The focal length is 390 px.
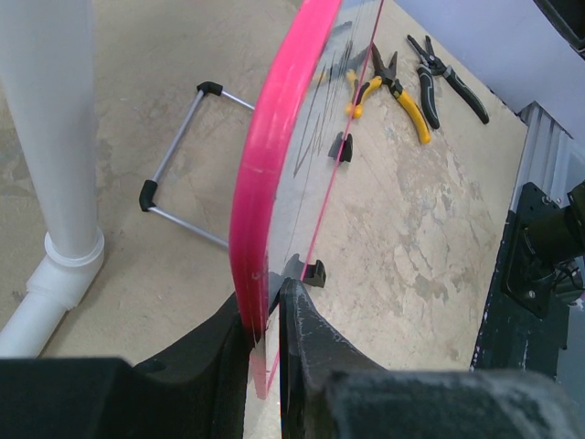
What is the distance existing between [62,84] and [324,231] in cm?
29.7

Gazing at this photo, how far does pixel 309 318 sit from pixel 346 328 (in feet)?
0.91

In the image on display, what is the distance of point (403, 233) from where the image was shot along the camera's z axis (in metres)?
0.44

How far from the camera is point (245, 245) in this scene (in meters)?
0.07

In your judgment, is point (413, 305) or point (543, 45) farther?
point (543, 45)

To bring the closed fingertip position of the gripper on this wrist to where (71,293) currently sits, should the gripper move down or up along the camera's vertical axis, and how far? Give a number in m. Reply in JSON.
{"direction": "down", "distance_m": 0.023}

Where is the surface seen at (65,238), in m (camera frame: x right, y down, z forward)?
(-0.126, 0.010, 0.217)

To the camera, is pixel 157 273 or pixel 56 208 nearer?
pixel 56 208

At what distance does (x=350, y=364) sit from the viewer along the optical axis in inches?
2.84

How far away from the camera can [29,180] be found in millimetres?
294

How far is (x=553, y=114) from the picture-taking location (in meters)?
0.69

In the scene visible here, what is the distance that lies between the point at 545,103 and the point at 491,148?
210mm

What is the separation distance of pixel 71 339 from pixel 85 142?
0.18 meters

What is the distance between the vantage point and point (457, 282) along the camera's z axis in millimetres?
452

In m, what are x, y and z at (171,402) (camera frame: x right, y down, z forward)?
(-0.013, 0.020, 0.043)

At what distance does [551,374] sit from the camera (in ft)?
1.48

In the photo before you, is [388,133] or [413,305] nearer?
[413,305]

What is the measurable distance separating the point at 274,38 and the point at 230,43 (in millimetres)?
61

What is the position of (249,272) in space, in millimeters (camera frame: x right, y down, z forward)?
(-9, 11, 79)

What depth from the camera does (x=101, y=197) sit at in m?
0.31

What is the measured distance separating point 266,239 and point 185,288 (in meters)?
0.26

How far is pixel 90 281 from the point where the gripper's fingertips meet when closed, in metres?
0.18

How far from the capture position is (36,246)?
280mm

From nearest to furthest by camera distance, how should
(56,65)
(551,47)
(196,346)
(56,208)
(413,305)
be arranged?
1. (196,346)
2. (56,65)
3. (56,208)
4. (413,305)
5. (551,47)

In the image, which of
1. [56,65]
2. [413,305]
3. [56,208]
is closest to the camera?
[56,65]

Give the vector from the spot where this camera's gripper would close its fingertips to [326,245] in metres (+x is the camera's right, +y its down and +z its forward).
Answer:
(0.042, 0.000, 0.242)

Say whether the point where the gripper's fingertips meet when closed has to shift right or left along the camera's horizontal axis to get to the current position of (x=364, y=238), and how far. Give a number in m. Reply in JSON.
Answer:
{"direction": "right", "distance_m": 0.083}
